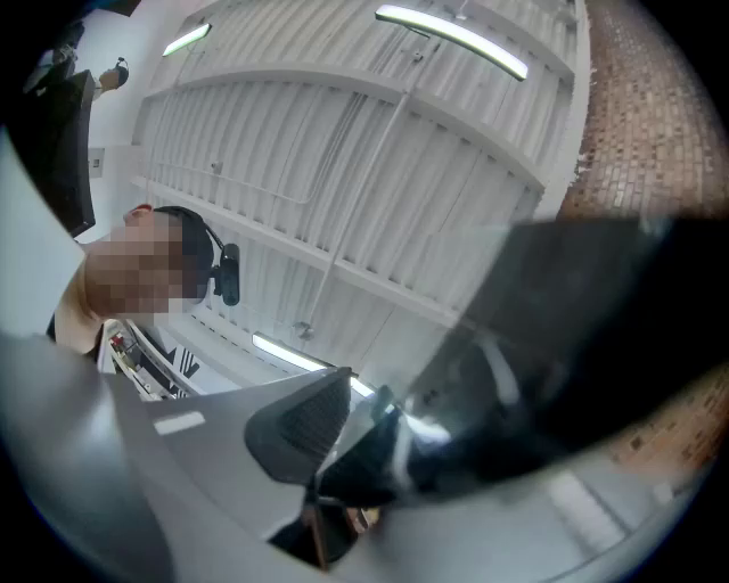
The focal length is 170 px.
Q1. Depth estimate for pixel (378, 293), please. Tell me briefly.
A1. Somewhere near 148 cm.

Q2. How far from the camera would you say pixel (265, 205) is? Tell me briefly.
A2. Looks like 144 cm.

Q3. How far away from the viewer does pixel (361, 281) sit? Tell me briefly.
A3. Maybe 145 cm.

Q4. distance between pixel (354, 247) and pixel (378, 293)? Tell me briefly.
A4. Around 45 cm.

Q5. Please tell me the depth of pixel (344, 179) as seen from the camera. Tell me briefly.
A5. 128 cm, roughly.

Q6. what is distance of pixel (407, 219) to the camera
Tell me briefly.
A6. Approximately 135 cm.

